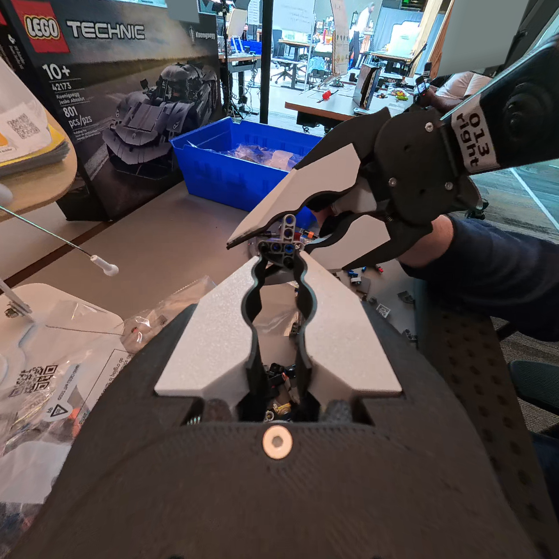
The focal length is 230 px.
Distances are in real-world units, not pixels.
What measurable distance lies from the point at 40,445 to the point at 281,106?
459.0cm

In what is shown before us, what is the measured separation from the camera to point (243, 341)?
0.077 meters

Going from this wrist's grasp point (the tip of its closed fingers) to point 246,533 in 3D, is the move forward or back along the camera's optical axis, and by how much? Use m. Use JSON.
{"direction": "back", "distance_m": 0.113}

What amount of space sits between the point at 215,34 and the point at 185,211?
1.234 ft

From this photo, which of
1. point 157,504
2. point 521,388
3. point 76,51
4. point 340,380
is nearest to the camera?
point 157,504

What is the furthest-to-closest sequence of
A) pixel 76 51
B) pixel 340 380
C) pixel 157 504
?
pixel 76 51, pixel 340 380, pixel 157 504

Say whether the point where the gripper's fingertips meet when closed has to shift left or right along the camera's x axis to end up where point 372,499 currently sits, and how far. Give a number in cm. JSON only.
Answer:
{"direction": "right", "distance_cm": 1.6}

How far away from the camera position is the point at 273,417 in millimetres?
204

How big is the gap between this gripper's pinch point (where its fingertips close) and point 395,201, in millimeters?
85

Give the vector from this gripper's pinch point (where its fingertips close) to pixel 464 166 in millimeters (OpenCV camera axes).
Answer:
(122, -59, 3)

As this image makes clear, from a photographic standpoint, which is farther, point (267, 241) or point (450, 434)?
point (267, 241)

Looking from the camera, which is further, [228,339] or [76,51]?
[76,51]

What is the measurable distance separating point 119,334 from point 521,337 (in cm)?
176.4

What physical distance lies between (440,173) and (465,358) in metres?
0.218

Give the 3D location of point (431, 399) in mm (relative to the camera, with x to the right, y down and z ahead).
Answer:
(39, 31, 61)

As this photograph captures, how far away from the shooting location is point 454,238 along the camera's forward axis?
27.1 cm

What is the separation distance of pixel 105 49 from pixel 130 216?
0.743ft

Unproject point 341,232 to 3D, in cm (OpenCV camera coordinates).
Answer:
(4.3, -3.3, 16.2)

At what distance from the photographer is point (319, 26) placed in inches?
158.29

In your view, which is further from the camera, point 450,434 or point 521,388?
point 521,388

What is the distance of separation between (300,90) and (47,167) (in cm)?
563.1

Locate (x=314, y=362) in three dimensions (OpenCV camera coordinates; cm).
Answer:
(1.1, 2.5, 7.0)

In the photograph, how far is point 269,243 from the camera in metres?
0.140

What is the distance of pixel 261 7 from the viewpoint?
372.0cm

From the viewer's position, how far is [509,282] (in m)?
0.277

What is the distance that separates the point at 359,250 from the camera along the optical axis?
0.161 m

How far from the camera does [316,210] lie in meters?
0.190
